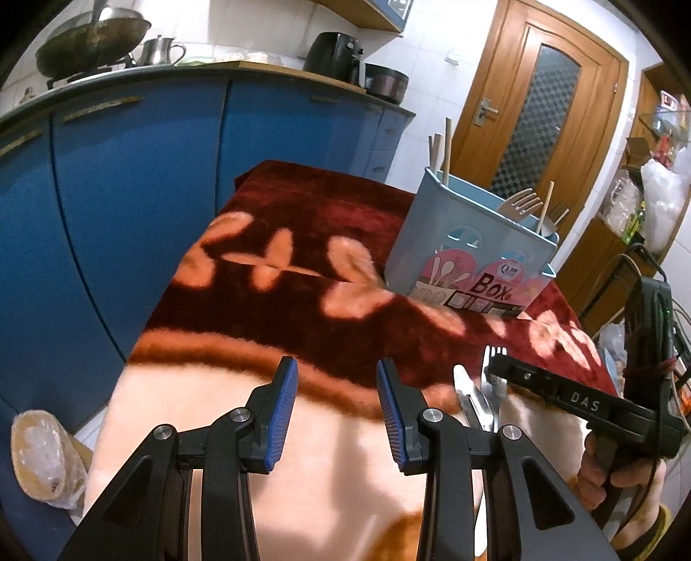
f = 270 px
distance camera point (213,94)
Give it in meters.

0.389 m from the camera.

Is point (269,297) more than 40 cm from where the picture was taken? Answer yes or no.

no

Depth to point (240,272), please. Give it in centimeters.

Close to 21.3 cm.

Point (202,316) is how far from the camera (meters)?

Roughly 0.172 m from the viewpoint.

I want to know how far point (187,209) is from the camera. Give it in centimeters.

Roughly 52.3 cm.

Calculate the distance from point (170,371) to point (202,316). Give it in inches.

Roughly 1.9 in in a straight line.

